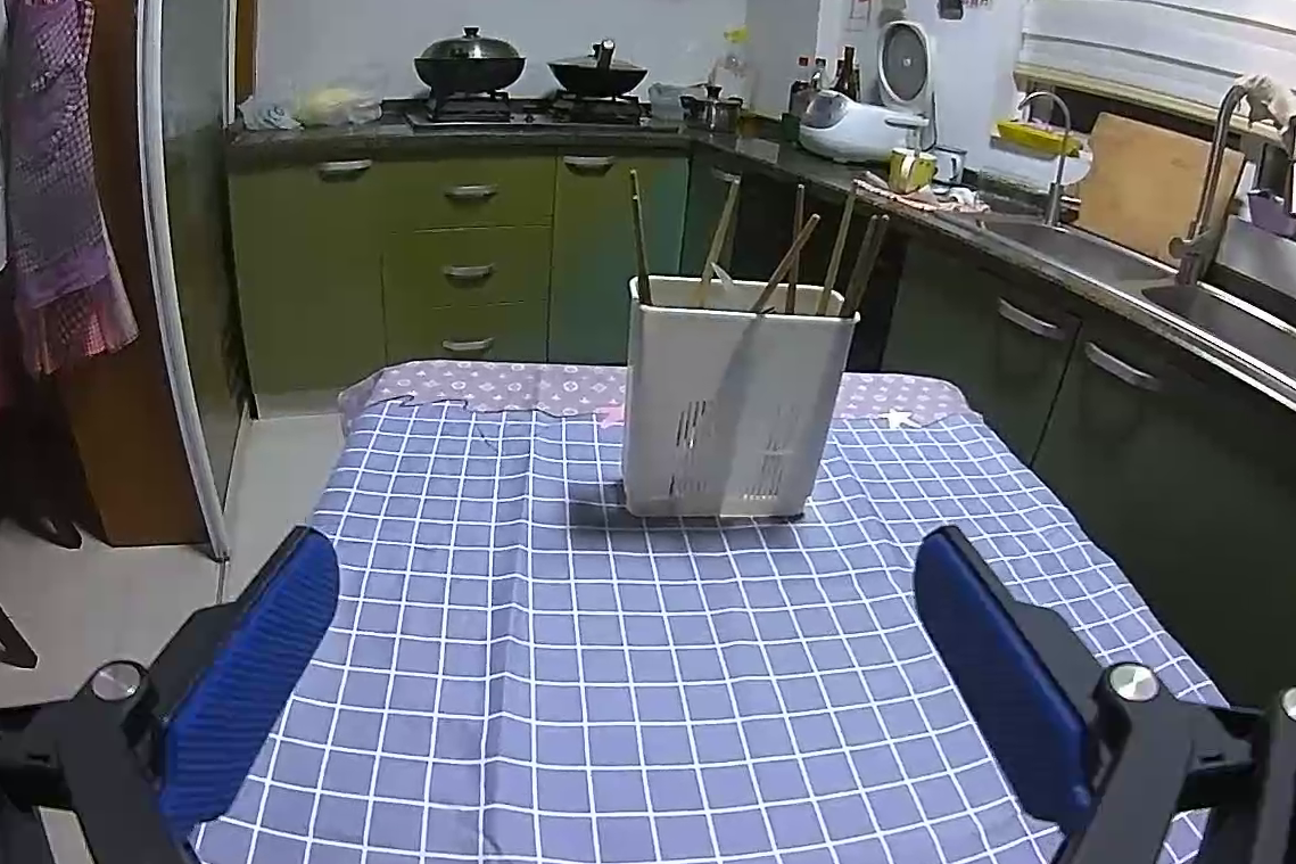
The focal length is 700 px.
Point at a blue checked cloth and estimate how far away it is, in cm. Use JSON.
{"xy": [597, 781], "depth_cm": 28.6}
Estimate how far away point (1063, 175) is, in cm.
135.0
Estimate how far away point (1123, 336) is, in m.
0.796
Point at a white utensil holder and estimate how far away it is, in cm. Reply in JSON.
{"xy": [731, 396], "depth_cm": 44.6}
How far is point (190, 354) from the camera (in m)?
1.262
